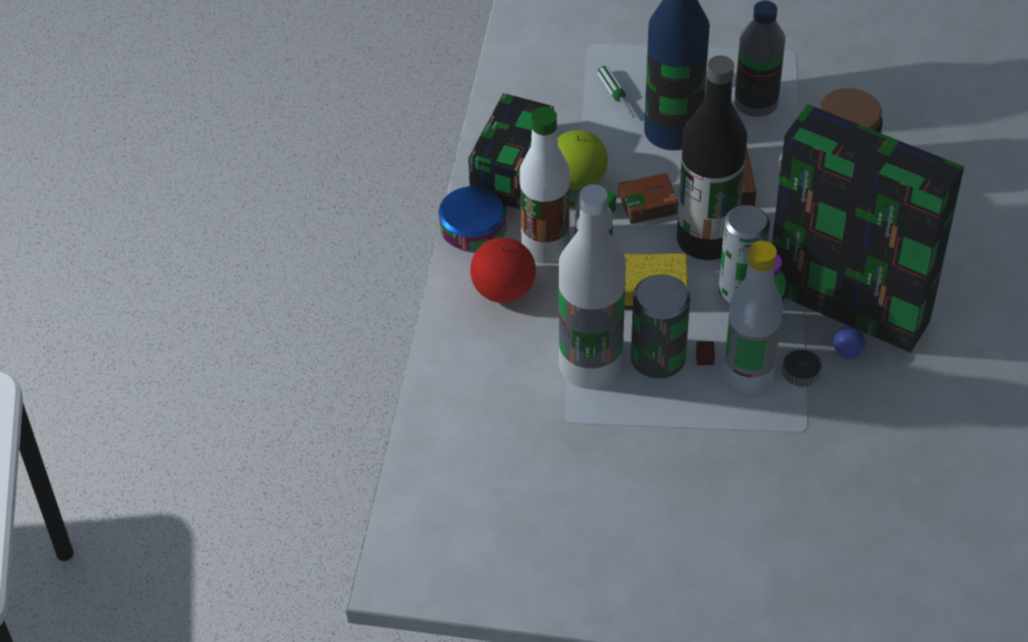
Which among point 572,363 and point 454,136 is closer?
point 572,363

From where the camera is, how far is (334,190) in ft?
12.75

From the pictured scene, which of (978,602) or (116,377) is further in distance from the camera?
(116,377)

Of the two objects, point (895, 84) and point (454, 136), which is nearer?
point (895, 84)

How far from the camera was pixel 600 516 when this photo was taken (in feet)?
7.78

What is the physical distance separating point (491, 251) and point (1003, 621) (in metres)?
0.74

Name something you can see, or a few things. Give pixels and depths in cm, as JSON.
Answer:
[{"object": "bottle", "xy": [592, 298], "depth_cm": 235.0}, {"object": "cube", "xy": [705, 352], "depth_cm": 248.8}]

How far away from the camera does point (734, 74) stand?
9.210ft

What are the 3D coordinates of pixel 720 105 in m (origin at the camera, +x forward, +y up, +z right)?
(2.423, 0.249, 0.239)

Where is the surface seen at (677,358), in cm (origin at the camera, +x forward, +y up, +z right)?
(246.6, -4.4, 19.2)

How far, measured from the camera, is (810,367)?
247.8 cm

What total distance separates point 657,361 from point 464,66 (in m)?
1.73

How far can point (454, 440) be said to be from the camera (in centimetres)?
244.1

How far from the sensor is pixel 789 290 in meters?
2.55

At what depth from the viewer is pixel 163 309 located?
3716mm

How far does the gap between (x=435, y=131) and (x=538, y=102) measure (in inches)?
51.59

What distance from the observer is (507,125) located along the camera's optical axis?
2656 millimetres

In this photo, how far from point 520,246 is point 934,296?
1.631 feet
